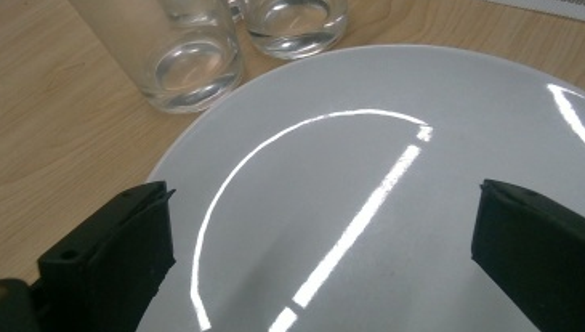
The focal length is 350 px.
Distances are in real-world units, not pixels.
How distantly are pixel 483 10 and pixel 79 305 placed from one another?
0.809ft

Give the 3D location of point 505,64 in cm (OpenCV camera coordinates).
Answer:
(9.2, -4.4, 15.3)

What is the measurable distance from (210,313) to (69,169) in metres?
0.124

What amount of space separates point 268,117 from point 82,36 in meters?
0.194

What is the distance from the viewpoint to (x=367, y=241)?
0.137m

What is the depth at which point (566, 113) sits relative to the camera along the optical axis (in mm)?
140

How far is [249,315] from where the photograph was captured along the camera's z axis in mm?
126

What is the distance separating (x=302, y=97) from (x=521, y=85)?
0.311 feet

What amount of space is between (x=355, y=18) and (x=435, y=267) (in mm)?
166

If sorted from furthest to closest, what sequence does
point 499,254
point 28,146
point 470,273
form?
point 28,146, point 470,273, point 499,254

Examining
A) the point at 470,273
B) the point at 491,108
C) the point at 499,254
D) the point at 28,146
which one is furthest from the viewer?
the point at 28,146

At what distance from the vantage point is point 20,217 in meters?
0.176

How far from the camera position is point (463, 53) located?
16.0 cm

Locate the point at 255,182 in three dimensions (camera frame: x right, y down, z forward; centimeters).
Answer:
(-1.7, 0.7, 15.6)

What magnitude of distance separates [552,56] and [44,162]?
11.16 inches

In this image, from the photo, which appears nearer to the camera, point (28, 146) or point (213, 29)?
point (213, 29)

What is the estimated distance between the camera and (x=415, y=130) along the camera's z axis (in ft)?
0.524

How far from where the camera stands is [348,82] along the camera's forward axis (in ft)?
0.559

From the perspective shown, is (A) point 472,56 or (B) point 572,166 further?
(A) point 472,56

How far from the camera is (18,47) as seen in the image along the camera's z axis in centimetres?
26.9

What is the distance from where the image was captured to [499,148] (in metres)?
0.148

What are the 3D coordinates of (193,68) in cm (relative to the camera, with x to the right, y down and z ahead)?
(-5.1, -5.0, 17.9)

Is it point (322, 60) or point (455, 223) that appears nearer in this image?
point (455, 223)
